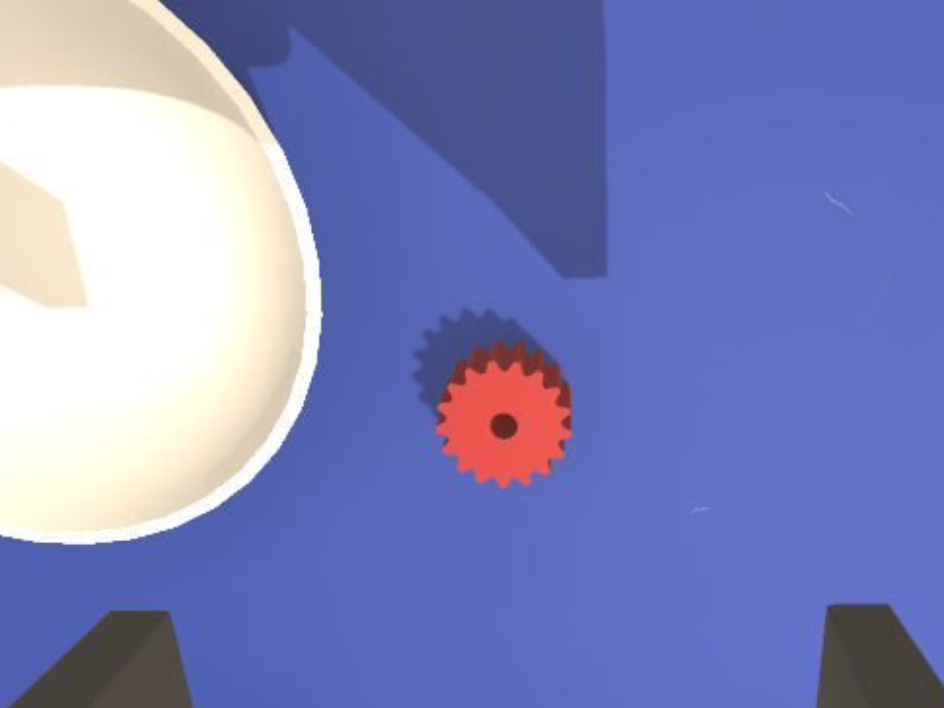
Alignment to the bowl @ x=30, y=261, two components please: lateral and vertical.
Left: 116 mm; up: 41 mm.
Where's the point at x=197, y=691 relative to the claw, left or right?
Left.
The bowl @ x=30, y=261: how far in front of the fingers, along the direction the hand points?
95 mm.
